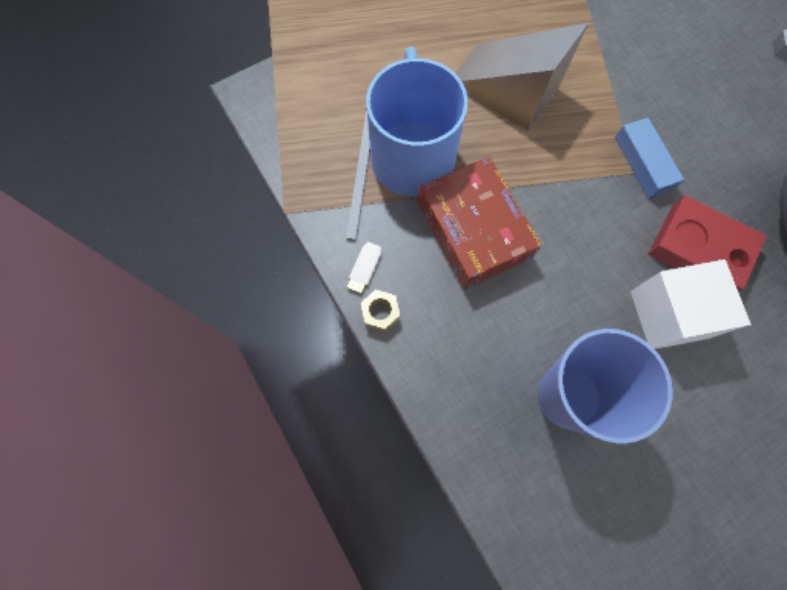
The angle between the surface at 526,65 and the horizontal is 42 deg.
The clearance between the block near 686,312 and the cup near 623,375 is 5.3 centimeters.
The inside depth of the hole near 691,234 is 0.4 centimeters.
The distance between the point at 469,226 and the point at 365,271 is 10.5 centimeters.
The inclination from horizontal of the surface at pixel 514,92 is 90 deg.
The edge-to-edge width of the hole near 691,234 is 3.0 centimeters.
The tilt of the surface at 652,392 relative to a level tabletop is 83 deg.
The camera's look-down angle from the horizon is 74 deg.
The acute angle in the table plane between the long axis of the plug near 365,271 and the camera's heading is 22 deg.
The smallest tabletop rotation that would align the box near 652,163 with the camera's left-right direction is 70 deg.
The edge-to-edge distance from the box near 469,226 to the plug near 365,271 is 5.3 centimeters.
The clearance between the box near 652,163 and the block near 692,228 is 1.4 centimeters.
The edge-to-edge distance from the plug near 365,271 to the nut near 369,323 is 1.0 centimeters.
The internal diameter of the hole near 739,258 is 1.8 centimeters.
